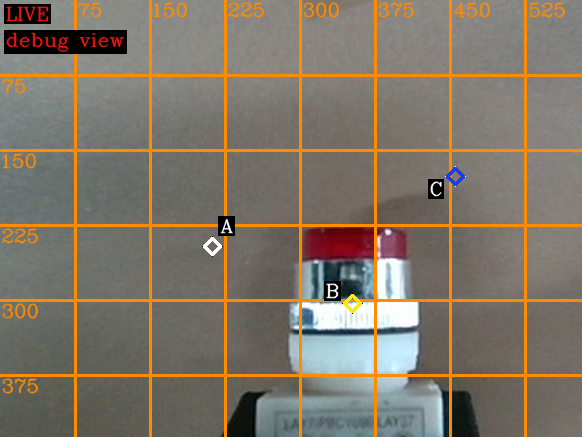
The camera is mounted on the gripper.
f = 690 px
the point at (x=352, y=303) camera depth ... 14.9cm.
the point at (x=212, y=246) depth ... 17.6cm.
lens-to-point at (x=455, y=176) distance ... 16.3cm.
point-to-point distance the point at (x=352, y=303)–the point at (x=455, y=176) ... 4.1cm.
